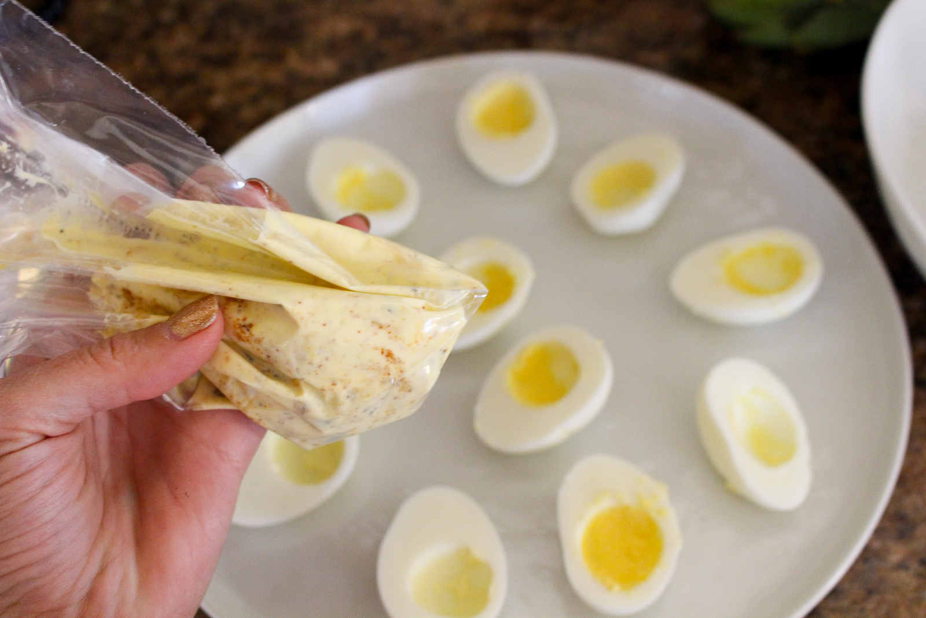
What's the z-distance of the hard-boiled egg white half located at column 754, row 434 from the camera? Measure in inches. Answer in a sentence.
The hard-boiled egg white half located at column 754, row 434 sits 12.5 inches from the camera.
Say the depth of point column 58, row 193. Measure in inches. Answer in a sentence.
By my estimate, point column 58, row 193 is 9.6 inches from the camera.
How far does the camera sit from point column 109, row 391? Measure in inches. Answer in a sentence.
The range from the camera to point column 109, row 391 is 9.2 inches.
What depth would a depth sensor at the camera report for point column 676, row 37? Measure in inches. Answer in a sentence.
From the lens, point column 676, row 37 is about 17.2 inches away.
